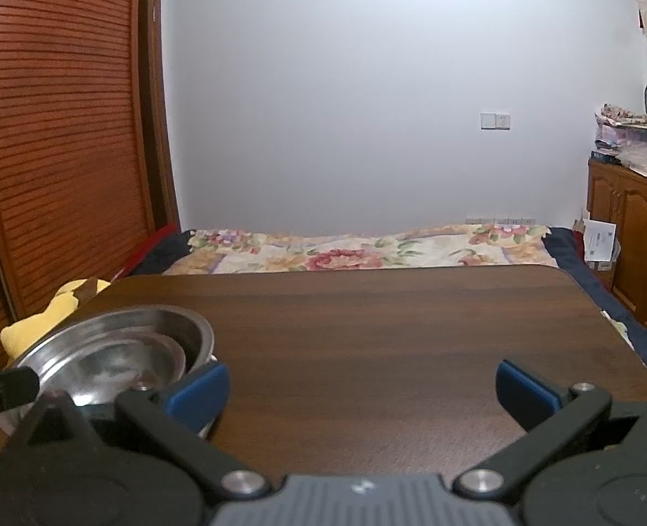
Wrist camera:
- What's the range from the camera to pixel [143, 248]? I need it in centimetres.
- approximately 134 cm
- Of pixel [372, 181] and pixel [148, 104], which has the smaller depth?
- pixel [148, 104]
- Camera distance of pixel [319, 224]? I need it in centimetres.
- approximately 236 cm
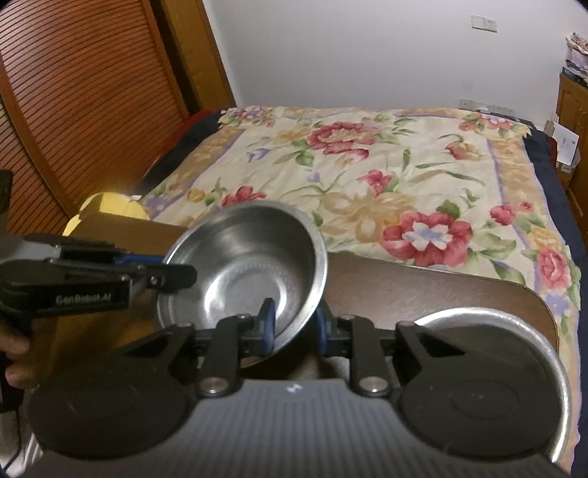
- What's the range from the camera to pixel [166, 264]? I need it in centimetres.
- approximately 17 cm
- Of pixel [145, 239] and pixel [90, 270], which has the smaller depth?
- pixel [90, 270]
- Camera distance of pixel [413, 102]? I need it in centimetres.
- approximately 155 cm
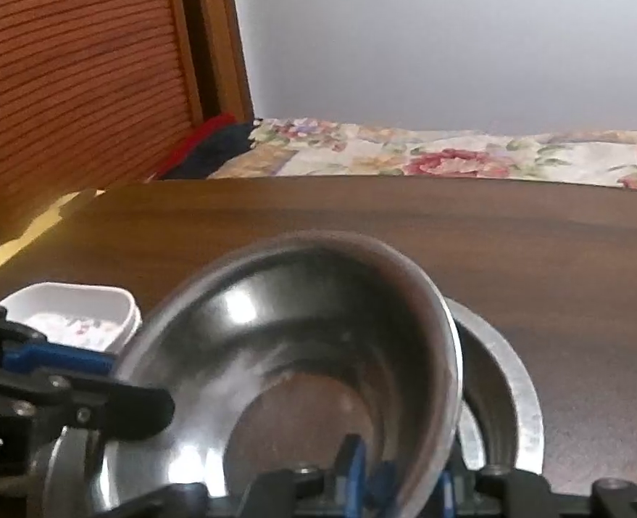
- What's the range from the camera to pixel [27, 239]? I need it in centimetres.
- approximately 71 cm
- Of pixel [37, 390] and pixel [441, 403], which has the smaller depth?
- pixel [441, 403]
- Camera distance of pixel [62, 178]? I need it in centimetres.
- approximately 110 cm
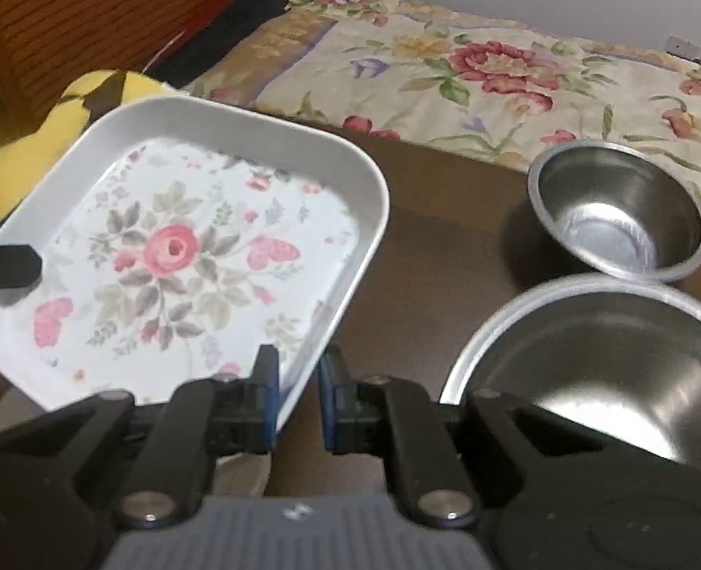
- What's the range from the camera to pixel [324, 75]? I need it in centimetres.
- approximately 98 cm
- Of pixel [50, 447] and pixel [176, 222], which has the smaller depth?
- pixel [50, 447]
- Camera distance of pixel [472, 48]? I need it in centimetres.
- approximately 109 cm
